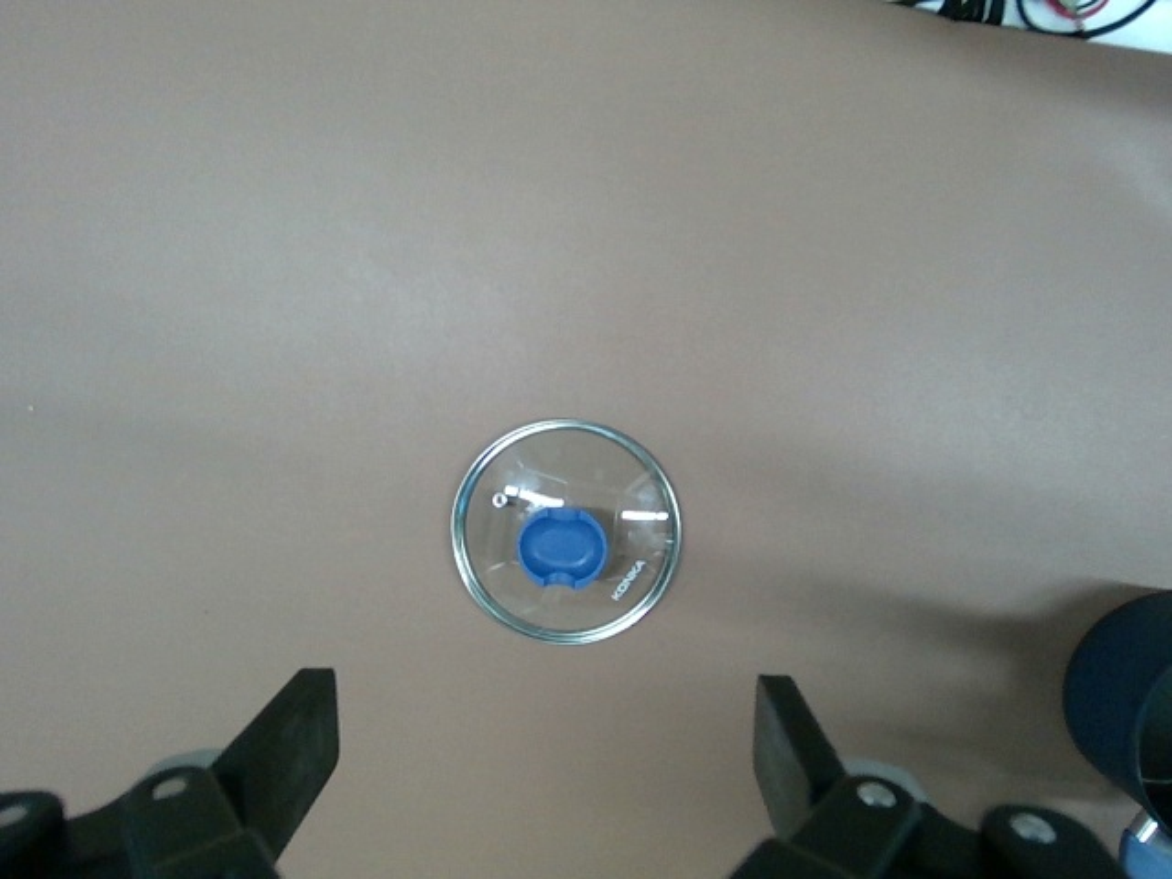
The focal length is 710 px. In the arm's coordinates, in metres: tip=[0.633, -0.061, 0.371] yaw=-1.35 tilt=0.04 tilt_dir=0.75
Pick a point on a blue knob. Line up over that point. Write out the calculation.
Blue knob: pixel (563, 539)
Going straight down, the gripper lands at: (588, 512)
Error right in the image ≈ -0.018 m
Error up in the image ≈ -0.018 m
Image right, in the arm's axes = (cos(yaw), sin(yaw)) = (cos(-1.35), sin(-1.35)) = (0.219, -0.976)
Image up, in the arm's axes = (-sin(yaw), cos(yaw)) = (0.976, 0.219)
Move = error right × image right + error up × image up = -0.018 × (0.219, -0.976) + (-0.018) × (0.976, 0.219) = (-0.022, 0.014) m
Target = tip + move = (0.633, -0.061) + (-0.022, 0.014) = (0.611, -0.047) m
Distance to move = √((-0.022)² + 0.014²) = 0.026 m
Already lined up (within 0.02 m)? 0.026 ≥ 0.02, so no
